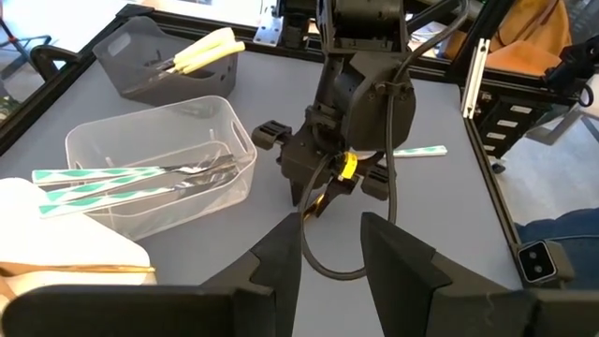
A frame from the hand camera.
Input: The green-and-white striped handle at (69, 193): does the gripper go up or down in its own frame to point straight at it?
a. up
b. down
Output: b.
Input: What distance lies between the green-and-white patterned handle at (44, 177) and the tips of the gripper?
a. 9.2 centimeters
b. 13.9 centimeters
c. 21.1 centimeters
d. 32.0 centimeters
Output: d.
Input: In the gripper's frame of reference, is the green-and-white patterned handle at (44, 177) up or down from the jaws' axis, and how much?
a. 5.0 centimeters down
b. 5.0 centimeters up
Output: a.
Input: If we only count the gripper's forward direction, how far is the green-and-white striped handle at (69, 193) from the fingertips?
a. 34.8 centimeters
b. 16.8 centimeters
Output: b.
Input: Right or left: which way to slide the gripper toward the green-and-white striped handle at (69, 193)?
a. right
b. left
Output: b.
